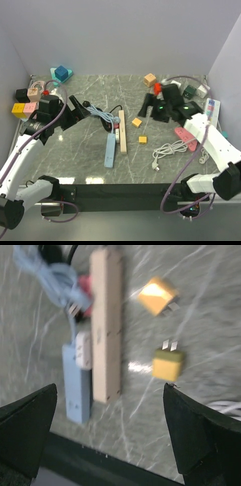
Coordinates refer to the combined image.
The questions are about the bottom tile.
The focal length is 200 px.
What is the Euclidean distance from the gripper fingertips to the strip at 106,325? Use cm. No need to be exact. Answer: 18 cm
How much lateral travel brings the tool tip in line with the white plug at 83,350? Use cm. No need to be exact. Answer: left by 5 cm
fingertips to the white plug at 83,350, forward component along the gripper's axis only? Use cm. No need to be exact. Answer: 14 cm
